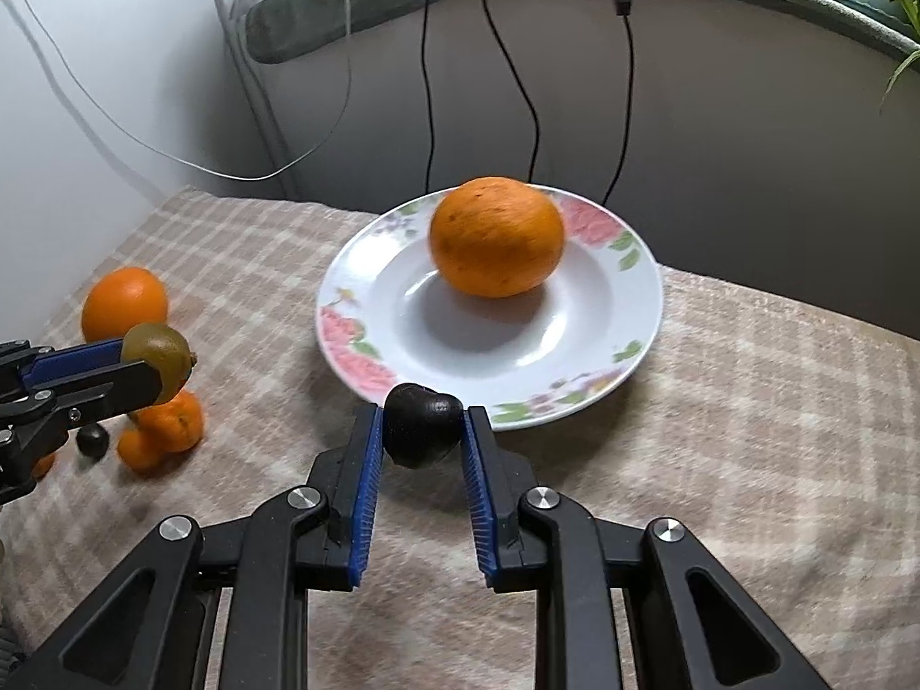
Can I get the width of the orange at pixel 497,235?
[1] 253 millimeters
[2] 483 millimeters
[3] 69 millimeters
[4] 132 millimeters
3
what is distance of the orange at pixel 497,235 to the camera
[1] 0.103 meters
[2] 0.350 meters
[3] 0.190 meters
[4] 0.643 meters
3
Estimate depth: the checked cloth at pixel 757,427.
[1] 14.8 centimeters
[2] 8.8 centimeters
1
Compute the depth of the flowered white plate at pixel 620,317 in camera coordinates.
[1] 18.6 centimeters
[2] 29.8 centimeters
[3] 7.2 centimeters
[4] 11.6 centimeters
1
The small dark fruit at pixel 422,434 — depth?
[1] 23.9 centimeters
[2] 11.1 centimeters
2
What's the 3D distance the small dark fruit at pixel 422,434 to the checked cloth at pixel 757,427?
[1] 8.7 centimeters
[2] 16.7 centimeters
2
